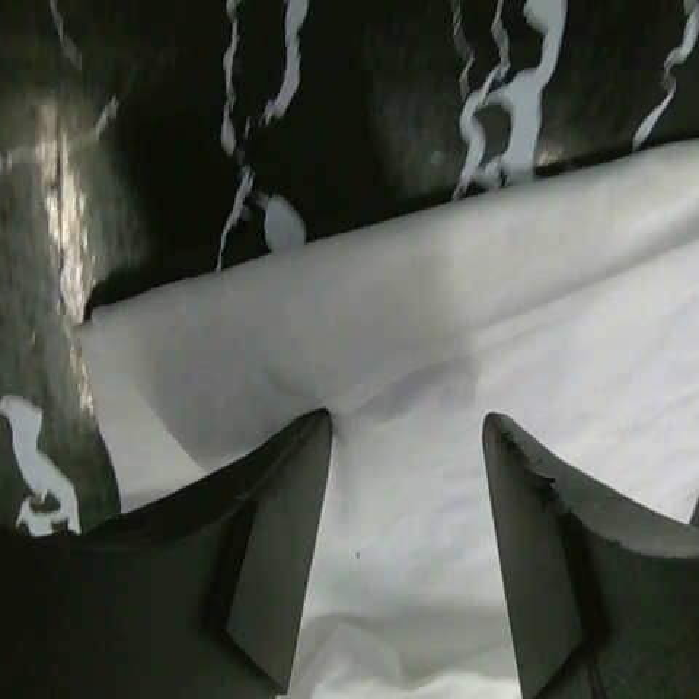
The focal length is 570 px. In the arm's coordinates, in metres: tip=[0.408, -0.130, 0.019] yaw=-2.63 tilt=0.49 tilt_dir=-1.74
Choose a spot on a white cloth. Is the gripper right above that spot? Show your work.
White cloth: pixel (661, 306)
Going straight down, the gripper lands at: (394, 414)
Offset right in the picture ≈ 0.083 m
Offset up in the picture ≈ 0.022 m
Picture right, in the arm's axes = (cos(yaw), sin(yaw)) = (cos(-2.63), sin(-2.63)) = (-0.872, -0.490)
Picture up, in the arm's axes = (-sin(yaw), cos(yaw)) = (0.490, -0.872)
Move = offset right × picture right + offset up × picture up = 0.083 × (-0.872, -0.490) + 0.022 × (0.490, -0.872) = (-0.062, -0.060) m
Target = tip + move = (0.408, -0.130) + (-0.062, -0.060) = (0.346, -0.190) m
Length of the move = √((-0.062)² + (-0.060)²) = 0.086 m
Lined up (within 0.02 m)? 0.086 ≥ 0.02, so no
